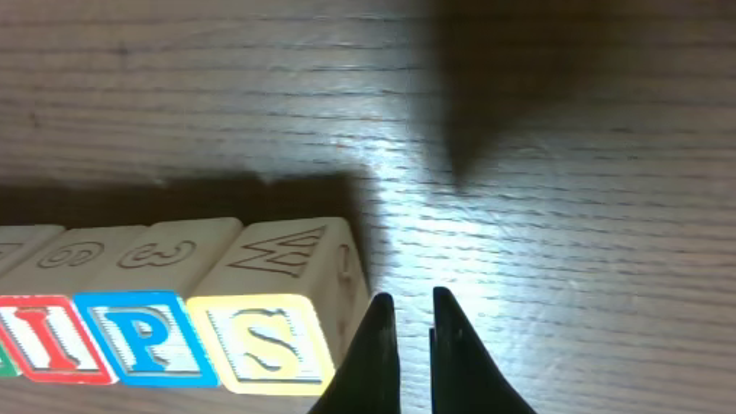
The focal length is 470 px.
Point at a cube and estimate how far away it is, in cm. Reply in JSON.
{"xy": [278, 300], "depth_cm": 9.8}
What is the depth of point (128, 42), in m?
0.11
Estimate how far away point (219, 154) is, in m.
0.12
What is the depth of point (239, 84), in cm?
11.2
